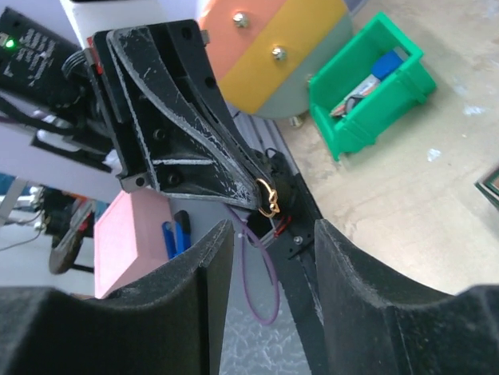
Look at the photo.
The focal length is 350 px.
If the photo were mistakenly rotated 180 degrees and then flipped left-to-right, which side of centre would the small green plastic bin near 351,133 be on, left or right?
right

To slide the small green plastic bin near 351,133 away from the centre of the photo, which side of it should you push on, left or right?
left

